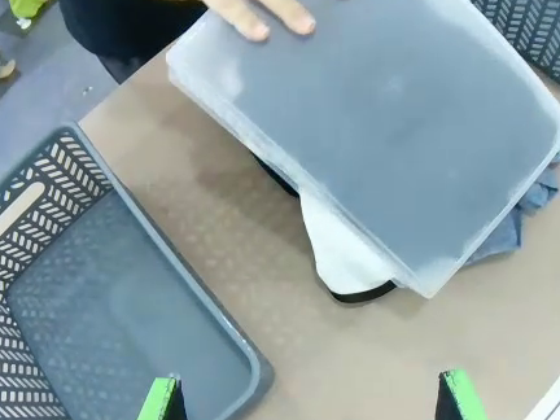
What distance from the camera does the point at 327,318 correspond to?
42.5cm

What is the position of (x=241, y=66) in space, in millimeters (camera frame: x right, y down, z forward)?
(-26, -98, 310)

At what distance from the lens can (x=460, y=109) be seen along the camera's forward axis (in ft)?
1.071

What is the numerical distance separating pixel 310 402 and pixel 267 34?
12.21 inches

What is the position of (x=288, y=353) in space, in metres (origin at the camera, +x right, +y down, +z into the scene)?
(0.007, 0.132, 0.419)

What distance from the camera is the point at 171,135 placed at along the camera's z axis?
52.7 cm

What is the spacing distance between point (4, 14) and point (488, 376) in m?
2.664

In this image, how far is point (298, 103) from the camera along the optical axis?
0.316 m

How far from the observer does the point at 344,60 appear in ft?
1.034

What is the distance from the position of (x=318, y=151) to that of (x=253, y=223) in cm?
16.8

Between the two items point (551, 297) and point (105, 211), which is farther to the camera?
point (105, 211)

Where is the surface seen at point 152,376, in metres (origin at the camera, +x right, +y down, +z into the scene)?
(-0.125, 0.160, 0.424)

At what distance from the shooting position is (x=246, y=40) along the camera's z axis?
12.11 inches

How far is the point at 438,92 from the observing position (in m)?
0.323

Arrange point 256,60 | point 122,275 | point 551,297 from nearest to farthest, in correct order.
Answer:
point 256,60
point 551,297
point 122,275

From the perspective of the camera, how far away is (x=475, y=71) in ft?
1.061

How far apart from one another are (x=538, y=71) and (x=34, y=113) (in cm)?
184.7

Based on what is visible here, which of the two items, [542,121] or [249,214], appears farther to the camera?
[249,214]

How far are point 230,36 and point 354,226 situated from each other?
0.523 feet

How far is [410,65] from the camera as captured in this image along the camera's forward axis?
0.319 meters

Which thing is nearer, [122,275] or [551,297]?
[551,297]

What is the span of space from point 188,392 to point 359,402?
0.525ft

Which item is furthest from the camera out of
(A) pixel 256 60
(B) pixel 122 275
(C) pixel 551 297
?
(B) pixel 122 275
